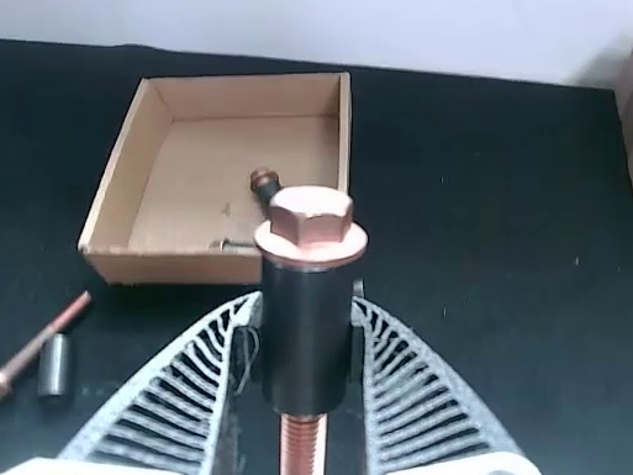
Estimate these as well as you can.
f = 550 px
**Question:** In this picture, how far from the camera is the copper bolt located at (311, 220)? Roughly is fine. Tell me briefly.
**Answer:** Its depth is about 108 mm.

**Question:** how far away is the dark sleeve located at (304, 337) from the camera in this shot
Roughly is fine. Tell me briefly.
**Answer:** I'd estimate 117 mm.

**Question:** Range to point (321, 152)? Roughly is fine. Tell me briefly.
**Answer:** I'd say 410 mm.

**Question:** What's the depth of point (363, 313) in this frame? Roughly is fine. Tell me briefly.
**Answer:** It's about 128 mm away.

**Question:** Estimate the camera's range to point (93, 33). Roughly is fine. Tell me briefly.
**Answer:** Somewhere near 514 mm.

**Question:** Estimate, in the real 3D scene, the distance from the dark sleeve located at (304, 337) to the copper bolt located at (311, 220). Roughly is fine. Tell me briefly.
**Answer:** Estimated: 26 mm.

